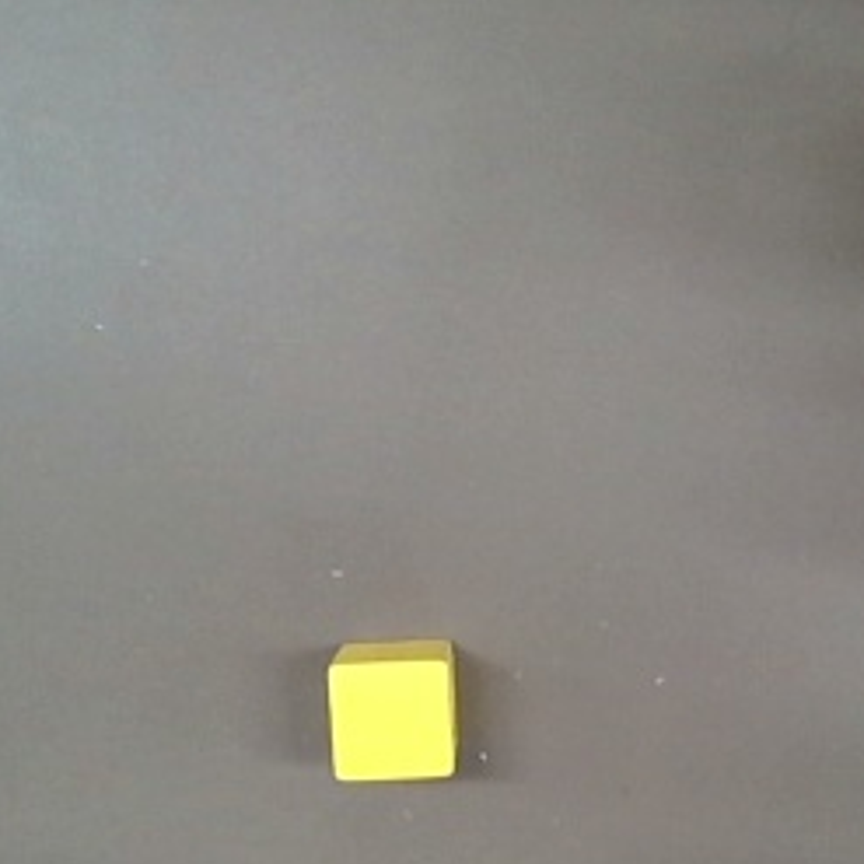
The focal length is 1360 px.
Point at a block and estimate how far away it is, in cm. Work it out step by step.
Pixel: (390, 711)
Edges: (327, 711), (459, 711)
Apparent size = 459 - 327 = 132 px
Real size ≈ 5.5 cm
Distance = focal length × real size / apparent size = 1360 × 5.5 / 132 = 56.7 cm
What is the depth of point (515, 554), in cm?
60.4
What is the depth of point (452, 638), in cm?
60.7
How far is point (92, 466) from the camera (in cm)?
60.1
